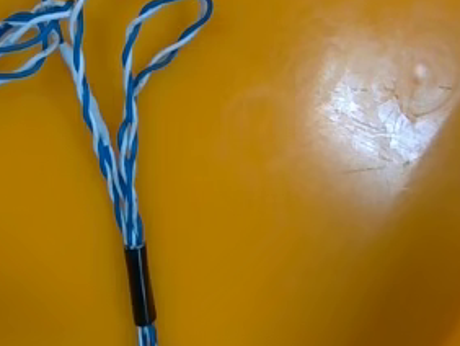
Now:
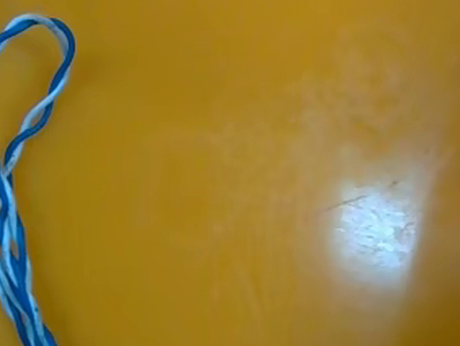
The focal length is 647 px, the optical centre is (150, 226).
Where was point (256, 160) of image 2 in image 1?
[316, 125]
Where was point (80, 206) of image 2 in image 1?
[181, 130]
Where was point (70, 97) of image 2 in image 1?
[194, 46]
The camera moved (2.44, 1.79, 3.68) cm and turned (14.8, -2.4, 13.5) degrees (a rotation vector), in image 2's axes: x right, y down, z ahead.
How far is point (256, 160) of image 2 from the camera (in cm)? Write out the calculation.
In image 1: (316, 125)
Lens distortion: small
With the camera's turn undone = (316, 125) rotated by (-14.8, 2.4, -13.5) degrees = (334, 252)
Parallax in y = 252 - 160 = 92 px
Pixels from centre = 252 - 226 = 26 px
Depth = (focal length * move down - pixels from centre * move ahead) / parallax = (647 * 1.79 - 26 * 3.68) / 92 = (1158.13 - 95.68) / 92 = 1062.45 / 92 = 11.5 cm
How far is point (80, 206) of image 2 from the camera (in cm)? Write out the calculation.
In image 1: (181, 130)
Lens distortion: small
With the camera's turn undone = (181, 130) rotated by (-14.8, 2.4, -13.5) degrees = (204, 289)
Parallax in x = 204 - 80 = 124 px
Pixels from centre = 204 - 150 = 54 px
Depth = (focal length * move right - pixels from centre * move ahead) / parallax = (647 * 2.44 - 54 * 3.68) / 124 = (1578.68 - 198.72) / 124 = 1379.96 / 124 = 11.1 cm
